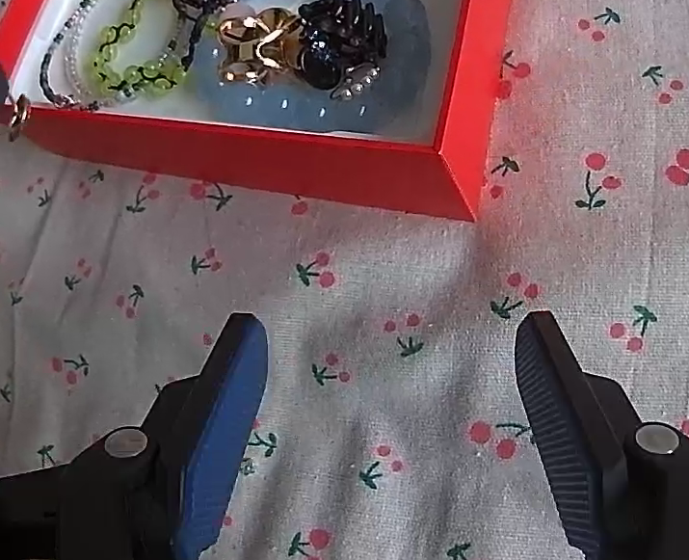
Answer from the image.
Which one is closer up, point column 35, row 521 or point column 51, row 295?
Point column 35, row 521.

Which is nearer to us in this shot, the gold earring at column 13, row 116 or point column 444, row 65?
Point column 444, row 65.

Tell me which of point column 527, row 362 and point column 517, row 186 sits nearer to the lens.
Point column 527, row 362.

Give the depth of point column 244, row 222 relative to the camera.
Roughly 7.7 inches.

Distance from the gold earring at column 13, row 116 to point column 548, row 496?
Roughly 7.9 inches.

